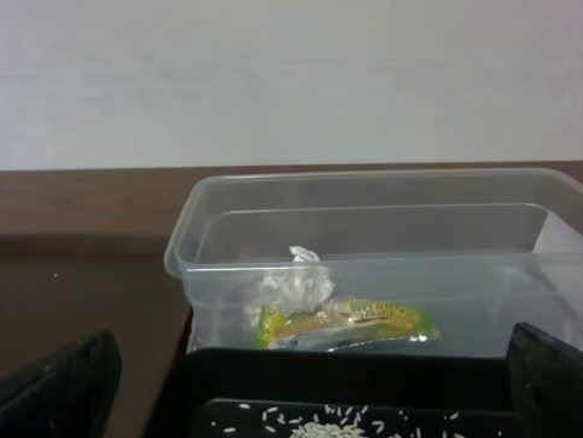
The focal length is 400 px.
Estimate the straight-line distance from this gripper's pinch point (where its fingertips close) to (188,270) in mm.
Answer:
165

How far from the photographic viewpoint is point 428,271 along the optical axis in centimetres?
24.6

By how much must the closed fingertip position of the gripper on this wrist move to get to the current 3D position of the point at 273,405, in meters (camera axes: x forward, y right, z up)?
(0.169, -0.015, -0.091)

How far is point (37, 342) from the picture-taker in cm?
32.0

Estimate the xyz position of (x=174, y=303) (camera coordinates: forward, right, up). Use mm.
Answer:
(353, -104, -75)

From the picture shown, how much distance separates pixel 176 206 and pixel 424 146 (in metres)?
0.379

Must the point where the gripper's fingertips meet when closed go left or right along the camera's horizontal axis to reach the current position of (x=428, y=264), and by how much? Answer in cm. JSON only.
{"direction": "right", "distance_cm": 8.2}

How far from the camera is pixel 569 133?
23.17 inches

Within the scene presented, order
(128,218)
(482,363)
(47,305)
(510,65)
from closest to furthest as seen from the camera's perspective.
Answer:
(482,363)
(47,305)
(128,218)
(510,65)

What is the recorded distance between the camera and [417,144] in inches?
23.83

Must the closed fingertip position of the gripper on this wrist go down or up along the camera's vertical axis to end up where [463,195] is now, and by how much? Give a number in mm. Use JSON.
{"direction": "up", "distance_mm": 56}

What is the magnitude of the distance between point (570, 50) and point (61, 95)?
2.373 ft

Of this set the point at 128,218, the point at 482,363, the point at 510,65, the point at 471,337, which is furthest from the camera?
the point at 510,65

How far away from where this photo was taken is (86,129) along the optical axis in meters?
0.604

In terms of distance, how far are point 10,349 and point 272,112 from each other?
421mm

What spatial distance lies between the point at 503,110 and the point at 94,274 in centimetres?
58.3

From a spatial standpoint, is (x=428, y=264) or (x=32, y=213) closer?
(x=428, y=264)

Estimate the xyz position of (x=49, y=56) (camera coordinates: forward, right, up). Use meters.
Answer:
(0.549, -0.334, 0.224)

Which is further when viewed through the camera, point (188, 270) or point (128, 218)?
point (128, 218)

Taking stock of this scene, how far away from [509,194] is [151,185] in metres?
0.460

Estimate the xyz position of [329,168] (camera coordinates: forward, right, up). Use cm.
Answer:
(61.1, 6.0, 7.8)

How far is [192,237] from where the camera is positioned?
29.4 centimetres

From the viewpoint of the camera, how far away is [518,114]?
577 mm

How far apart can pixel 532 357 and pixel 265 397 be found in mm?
214

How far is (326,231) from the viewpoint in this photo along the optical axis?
1.197 feet

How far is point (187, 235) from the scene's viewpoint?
28.2cm

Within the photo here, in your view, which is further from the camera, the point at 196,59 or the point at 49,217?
the point at 196,59
